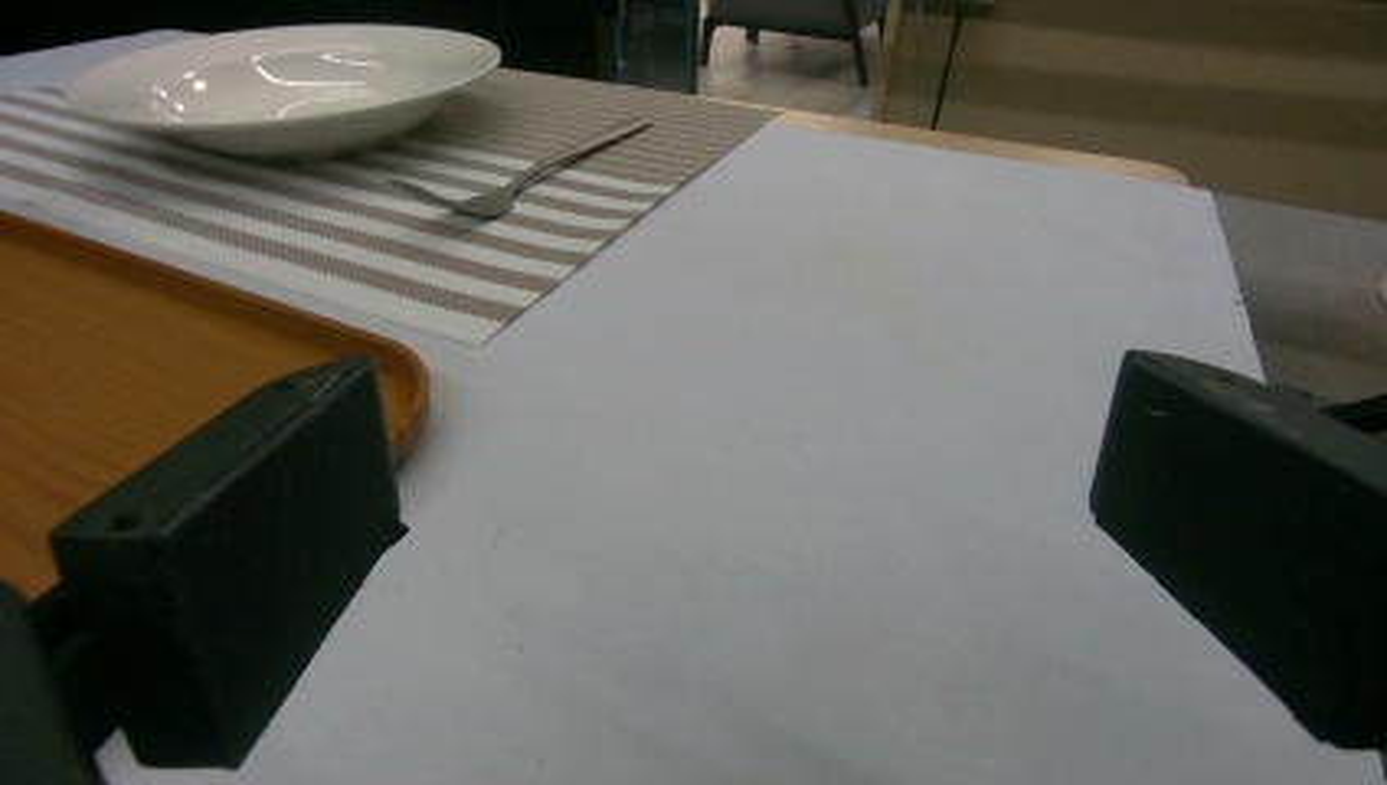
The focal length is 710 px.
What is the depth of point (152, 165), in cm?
36.1
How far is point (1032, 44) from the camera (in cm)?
126.9
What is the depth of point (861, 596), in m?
0.16
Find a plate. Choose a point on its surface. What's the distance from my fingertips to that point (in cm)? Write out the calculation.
Where the fingertips would meet: at (748, 433), depth ≈ 11.2 cm
Plate: at (279, 80), depth ≈ 43.9 cm
Forward = object depth - fingertip depth = 43.9 - 11.2 = 32.7 cm
Right of the fingertips ≈ -26.5 cm
Down from the fingertips ≈ -20.1 cm
Straight-line distance = √(forward² + right² + down²) = √(32.7² + (-26.5)² + (-20.1)²) = 46.6 cm
